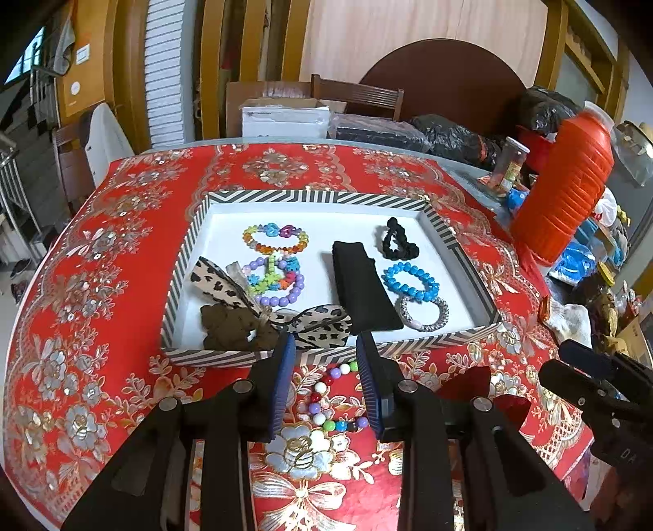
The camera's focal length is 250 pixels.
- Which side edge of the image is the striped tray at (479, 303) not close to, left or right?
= left
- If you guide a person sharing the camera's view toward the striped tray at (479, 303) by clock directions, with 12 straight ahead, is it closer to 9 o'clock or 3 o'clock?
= 3 o'clock
